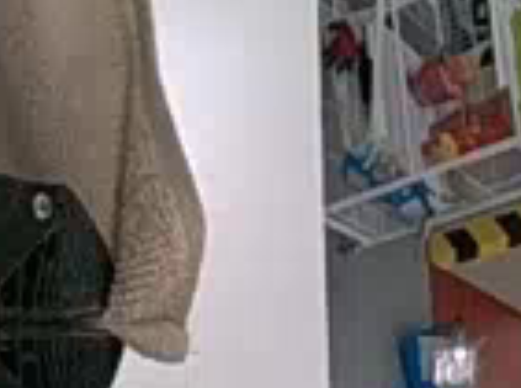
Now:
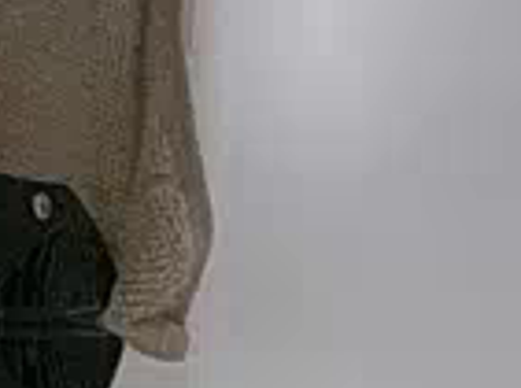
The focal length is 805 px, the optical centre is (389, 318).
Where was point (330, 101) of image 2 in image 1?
[172, 385]
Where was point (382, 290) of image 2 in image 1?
out of view
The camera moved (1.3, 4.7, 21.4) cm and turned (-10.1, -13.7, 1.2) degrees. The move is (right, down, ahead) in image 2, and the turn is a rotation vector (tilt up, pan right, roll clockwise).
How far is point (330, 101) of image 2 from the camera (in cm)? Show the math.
Match in image 1: (172, 385)
Lens distortion: small
With the camera's turn undone = (172, 385) rotated by (10.1, 13.7, -1.2) degrees = (370, 245)
Parallax in y = 245 - 101 = 144 px
Pixels from centre = 245 - 318 = -73 px
Depth = (focal length * move down - pixels from centre * move ahead) / parallax = (805 * 4.7 - (-73) * 21.4) / 144 = (3783.5 - (-1562.2)) / 144 = 5345.7 / 144 = 37.1 cm
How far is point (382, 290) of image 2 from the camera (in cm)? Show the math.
Match in image 1: out of view, so can't triangulate
Depth by eye ~ 37.8 cm
